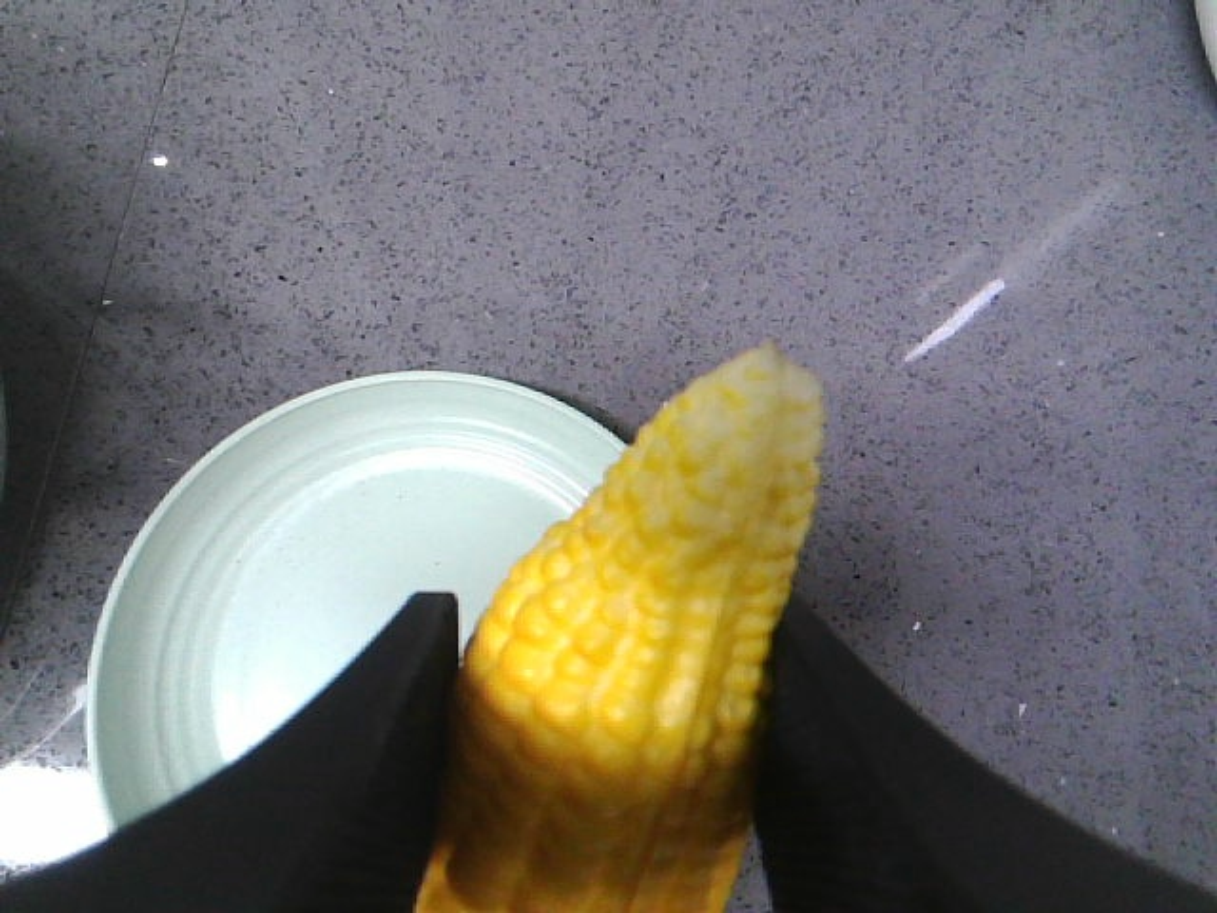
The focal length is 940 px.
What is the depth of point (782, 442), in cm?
9.8
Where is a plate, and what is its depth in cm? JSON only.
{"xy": [288, 573], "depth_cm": 32.1}
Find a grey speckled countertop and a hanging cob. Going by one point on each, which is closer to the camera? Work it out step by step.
Grey speckled countertop: pixel (573, 191), depth: about 37.8 cm
Hanging cob: pixel (637, 592), depth: about 9.7 cm
Comparison: 9.7 < 37.8
Answer: hanging cob
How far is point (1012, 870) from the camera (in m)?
0.064
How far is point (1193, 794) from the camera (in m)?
0.346
